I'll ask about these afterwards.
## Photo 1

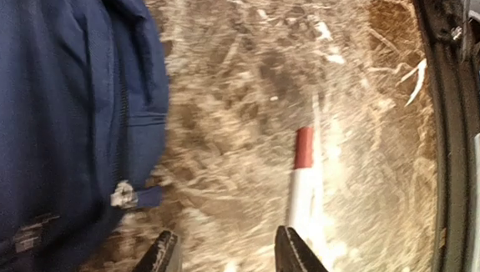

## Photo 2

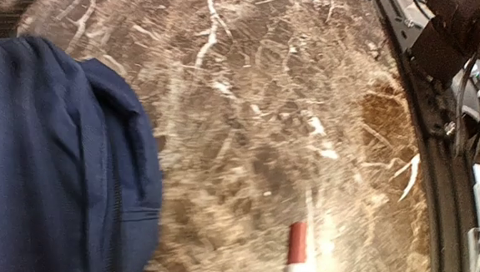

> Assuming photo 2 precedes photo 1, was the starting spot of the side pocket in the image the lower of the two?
Yes
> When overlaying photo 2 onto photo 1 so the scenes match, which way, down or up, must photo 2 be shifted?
Up
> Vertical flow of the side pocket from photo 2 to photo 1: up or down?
Up
